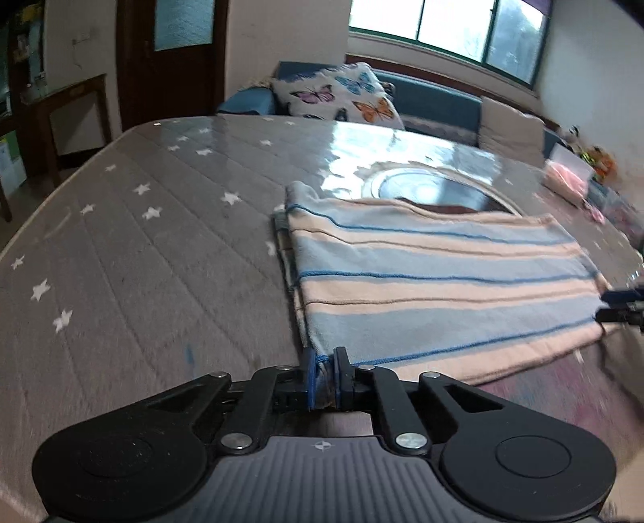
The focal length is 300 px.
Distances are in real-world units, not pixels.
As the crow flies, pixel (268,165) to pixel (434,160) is 30cm.
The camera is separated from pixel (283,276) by 23cm.
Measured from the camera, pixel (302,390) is 10cm away.
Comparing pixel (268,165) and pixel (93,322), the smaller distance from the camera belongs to pixel (93,322).
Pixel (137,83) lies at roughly 157cm from the camera.
